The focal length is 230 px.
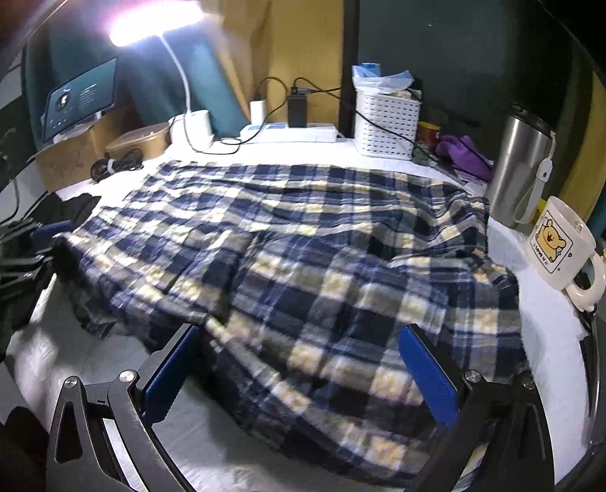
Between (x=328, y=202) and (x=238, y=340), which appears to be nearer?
(x=238, y=340)

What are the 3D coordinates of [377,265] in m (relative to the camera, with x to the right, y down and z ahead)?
(0.047, 0.004, 0.138)

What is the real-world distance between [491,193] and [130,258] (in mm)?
443

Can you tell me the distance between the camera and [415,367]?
0.085 metres

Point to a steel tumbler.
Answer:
(519, 162)

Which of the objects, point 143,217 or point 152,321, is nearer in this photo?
point 152,321

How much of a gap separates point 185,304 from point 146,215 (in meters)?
0.148

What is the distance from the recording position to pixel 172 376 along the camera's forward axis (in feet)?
0.240

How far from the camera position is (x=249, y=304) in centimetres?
13.5

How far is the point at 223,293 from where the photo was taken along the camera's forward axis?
0.138m

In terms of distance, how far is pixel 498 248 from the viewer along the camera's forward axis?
0.207 metres

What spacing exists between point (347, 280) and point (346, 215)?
0.102m

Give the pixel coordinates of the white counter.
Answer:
(548,340)

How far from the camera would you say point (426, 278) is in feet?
0.437

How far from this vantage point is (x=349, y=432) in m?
0.085

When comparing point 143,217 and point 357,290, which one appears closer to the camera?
point 357,290

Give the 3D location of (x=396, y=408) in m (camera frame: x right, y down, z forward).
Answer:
(0.046, 0.073, 0.089)

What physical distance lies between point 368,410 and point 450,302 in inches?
3.09

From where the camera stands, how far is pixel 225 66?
0.305 metres
